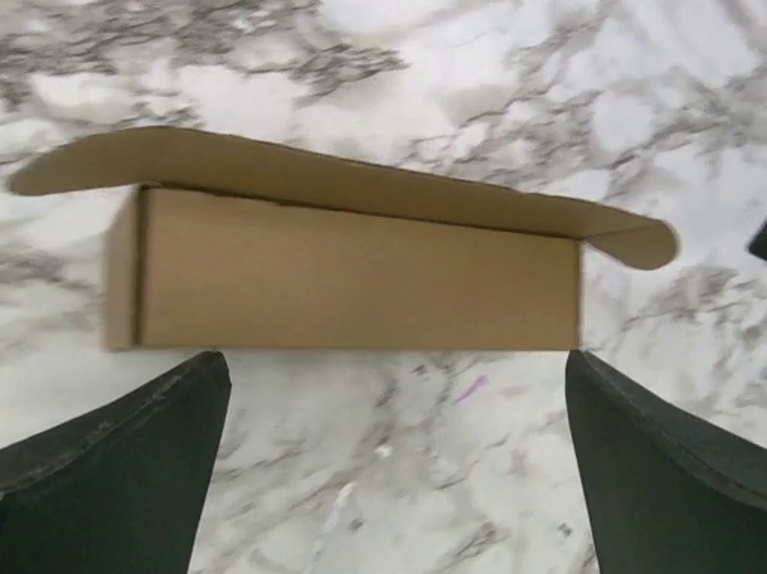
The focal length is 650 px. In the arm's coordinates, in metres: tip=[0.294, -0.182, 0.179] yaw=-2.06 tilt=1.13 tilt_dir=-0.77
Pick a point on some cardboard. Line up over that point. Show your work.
Cardboard: pixel (286, 245)
Where the gripper would land: (222, 382)
Error right in the picture ≈ -0.004 m
Error up in the picture ≈ 0.042 m
Picture right, in the arm's axes = (cos(yaw), sin(yaw)) = (cos(-2.06), sin(-2.06)) = (-0.470, -0.883)
Picture up, in the arm's axes = (-sin(yaw), cos(yaw)) = (0.883, -0.470)
Move = error right × picture right + error up × picture up = -0.004 × (-0.470, -0.883) + 0.042 × (0.883, -0.470) = (0.039, -0.016) m
New position = tip + move = (0.294, -0.182) + (0.039, -0.016) = (0.333, -0.198) m
Distance to move = √(0.039² + (-0.016)²) = 0.042 m
Lined up before moving (within 0.02 m)? 0.042 ≥ 0.02, so no
